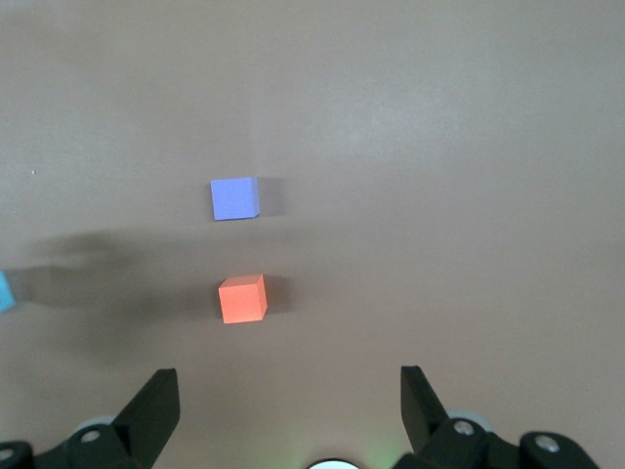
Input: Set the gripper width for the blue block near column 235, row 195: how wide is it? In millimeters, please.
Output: around 67 mm
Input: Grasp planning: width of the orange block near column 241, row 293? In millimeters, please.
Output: around 72 mm
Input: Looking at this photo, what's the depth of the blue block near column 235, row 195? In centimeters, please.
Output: around 56.1 cm
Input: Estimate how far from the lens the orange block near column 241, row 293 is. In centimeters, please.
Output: around 58.8 cm
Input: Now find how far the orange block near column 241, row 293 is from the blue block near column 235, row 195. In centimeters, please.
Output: around 15.2 cm
